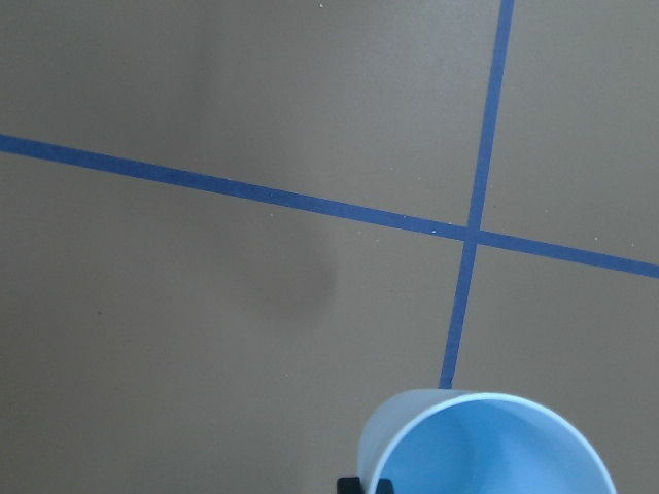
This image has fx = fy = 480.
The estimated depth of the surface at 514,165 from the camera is 342 mm.
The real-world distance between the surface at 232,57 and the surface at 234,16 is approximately 25 mm.
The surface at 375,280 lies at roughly 326 mm from the camera.
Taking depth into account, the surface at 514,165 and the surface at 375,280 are 130 mm apart.
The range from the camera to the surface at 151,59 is 296 mm.
